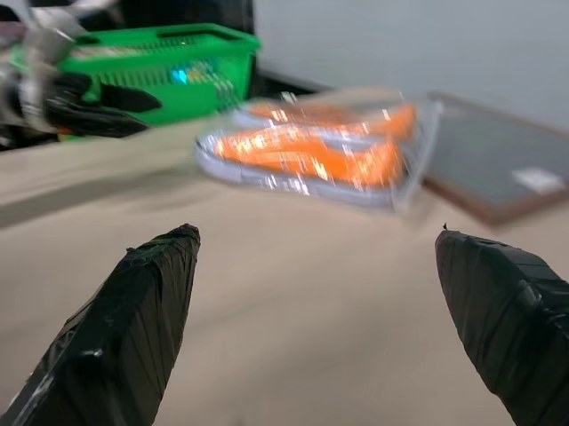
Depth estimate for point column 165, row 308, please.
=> 7.3 centimeters
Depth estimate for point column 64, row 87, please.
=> 31.9 centimeters
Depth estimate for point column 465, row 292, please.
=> 8.3 centimeters
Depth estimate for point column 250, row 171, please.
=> 40.3 centimeters
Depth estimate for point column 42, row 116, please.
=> 31.3 centimeters
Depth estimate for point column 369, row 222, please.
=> 35.0 centimeters
